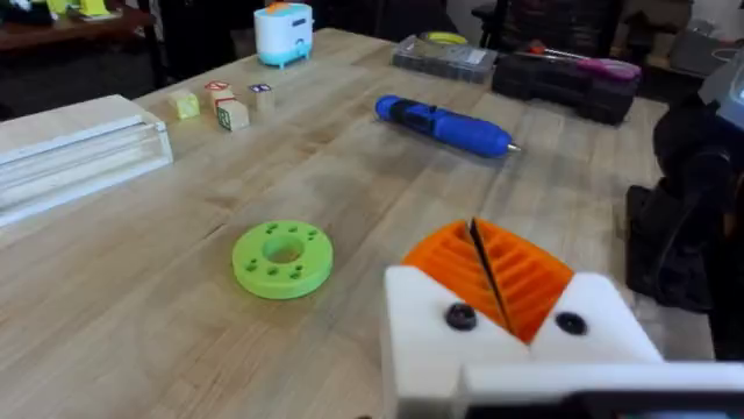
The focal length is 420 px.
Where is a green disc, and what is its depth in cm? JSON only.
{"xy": [283, 251], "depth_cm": 40.0}
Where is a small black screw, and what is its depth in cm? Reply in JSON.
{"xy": [460, 318], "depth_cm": 11.1}
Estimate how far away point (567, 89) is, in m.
0.733
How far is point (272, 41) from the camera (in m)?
0.758
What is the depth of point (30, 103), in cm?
236.1
